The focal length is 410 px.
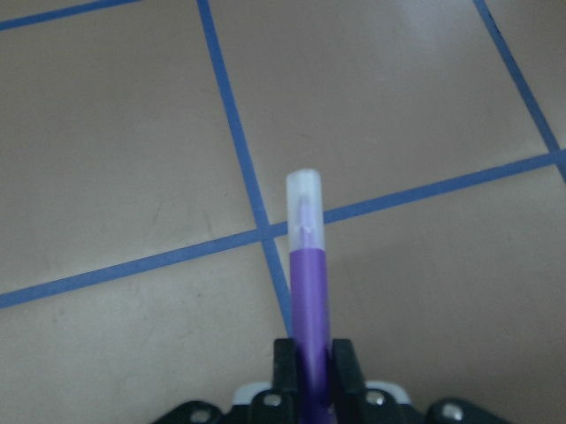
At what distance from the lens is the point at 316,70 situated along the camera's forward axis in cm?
35.4

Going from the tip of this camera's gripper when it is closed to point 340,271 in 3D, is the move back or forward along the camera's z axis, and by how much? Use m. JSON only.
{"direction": "forward", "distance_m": 0.151}

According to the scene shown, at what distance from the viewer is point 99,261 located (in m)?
0.312

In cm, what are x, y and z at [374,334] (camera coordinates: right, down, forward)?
(6.5, 9.0, 30.1)

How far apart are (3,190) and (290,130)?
235 millimetres

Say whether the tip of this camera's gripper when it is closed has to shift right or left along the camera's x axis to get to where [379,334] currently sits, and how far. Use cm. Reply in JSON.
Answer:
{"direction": "right", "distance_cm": 5.7}

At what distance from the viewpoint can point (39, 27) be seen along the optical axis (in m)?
0.362

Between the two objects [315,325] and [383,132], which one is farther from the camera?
[383,132]

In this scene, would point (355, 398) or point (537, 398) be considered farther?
point (537, 398)

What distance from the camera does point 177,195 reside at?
1.066 ft

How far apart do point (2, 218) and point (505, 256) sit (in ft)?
1.289

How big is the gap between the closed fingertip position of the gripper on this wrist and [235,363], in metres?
0.152

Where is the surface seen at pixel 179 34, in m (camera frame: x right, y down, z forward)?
(-0.095, -0.157, 0.361)

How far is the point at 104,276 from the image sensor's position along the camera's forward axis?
309 mm

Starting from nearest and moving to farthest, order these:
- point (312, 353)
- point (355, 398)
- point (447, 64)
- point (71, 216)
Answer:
point (355, 398) → point (312, 353) → point (71, 216) → point (447, 64)

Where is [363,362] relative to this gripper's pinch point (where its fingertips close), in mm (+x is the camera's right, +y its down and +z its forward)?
(44, 51, 136)

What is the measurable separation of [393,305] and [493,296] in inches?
2.98

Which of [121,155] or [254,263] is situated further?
[121,155]

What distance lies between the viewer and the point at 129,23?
36.4 centimetres

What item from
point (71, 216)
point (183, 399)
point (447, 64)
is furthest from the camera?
point (447, 64)

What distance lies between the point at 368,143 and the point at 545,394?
0.227 m

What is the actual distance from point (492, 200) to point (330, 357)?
238 millimetres

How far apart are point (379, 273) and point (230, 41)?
0.773 ft

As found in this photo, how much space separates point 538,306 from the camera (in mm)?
307

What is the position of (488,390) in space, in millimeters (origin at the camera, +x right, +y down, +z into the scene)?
(145, 129, 292)

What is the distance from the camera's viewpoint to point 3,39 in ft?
1.176

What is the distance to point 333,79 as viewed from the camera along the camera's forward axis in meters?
0.352
